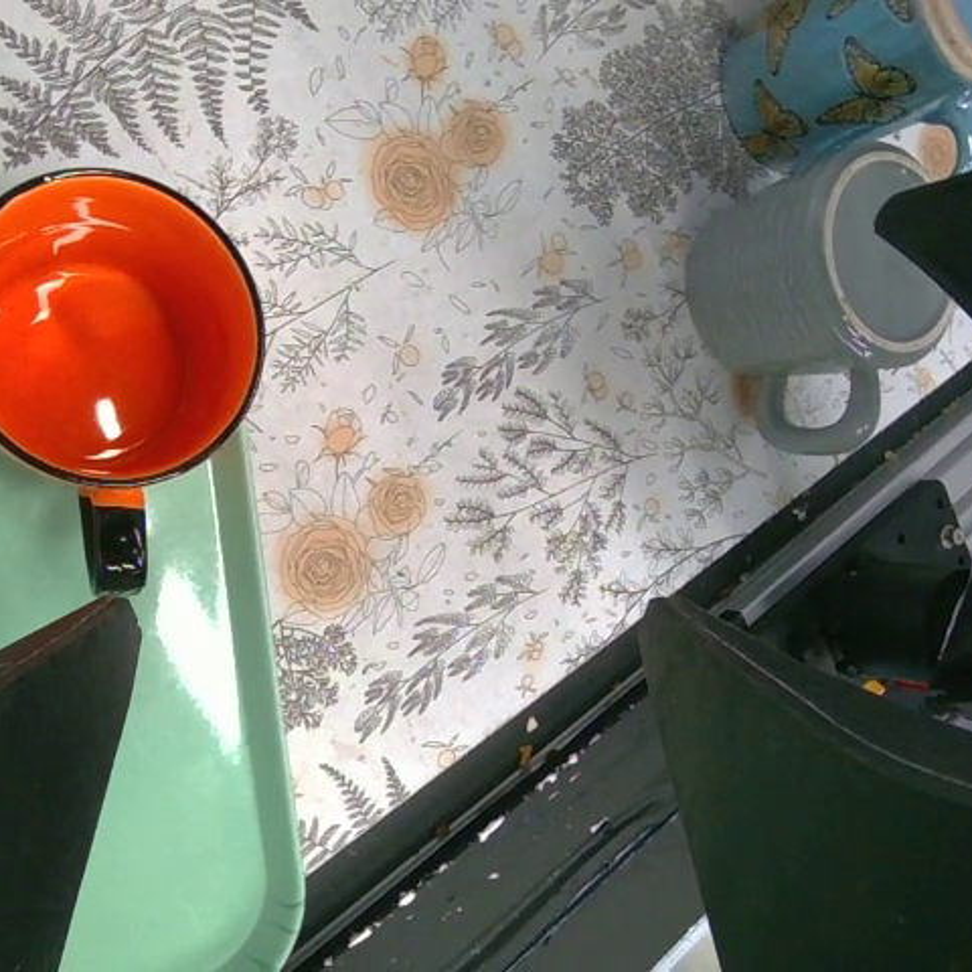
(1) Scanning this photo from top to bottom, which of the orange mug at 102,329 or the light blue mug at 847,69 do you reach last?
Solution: the orange mug
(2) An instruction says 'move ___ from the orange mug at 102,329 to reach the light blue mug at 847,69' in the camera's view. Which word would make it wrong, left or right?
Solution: left
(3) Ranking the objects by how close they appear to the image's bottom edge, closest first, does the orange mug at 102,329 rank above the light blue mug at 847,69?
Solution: yes
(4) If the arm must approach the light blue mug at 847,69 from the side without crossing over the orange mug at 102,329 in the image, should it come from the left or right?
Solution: right
